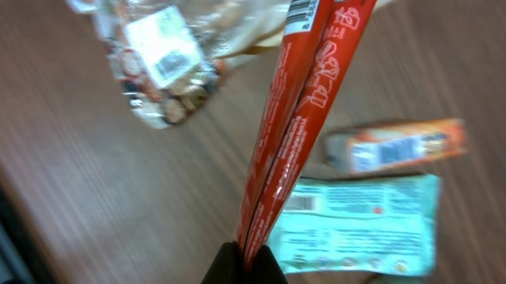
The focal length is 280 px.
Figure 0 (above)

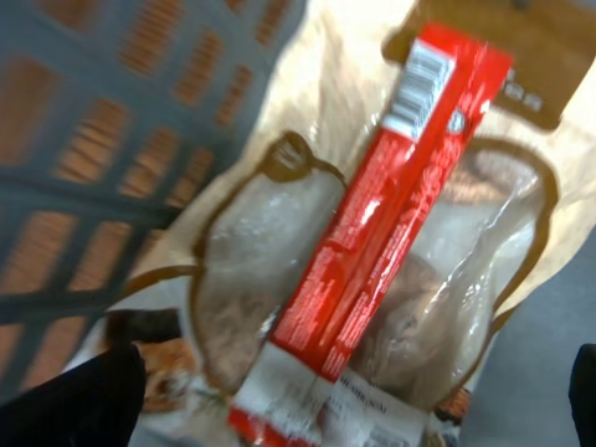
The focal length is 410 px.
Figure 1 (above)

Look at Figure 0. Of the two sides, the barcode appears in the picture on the left.
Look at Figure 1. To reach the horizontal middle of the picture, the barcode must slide left.
